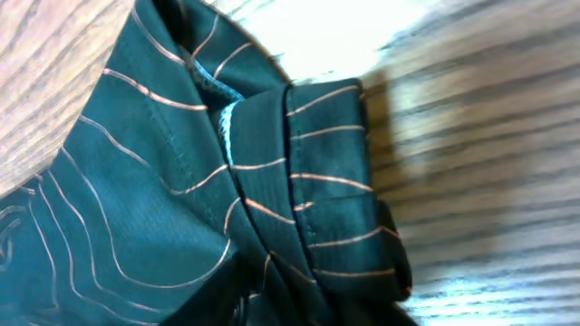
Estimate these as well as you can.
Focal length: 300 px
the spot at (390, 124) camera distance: 3.1 inches
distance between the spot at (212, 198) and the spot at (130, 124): 1.5 inches
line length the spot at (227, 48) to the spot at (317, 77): 1.1 inches
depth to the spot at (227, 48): 3.2 inches
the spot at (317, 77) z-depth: 3.3 inches
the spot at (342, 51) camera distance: 3.1 inches
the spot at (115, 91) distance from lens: 3.6 inches
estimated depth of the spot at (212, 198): 3.2 inches
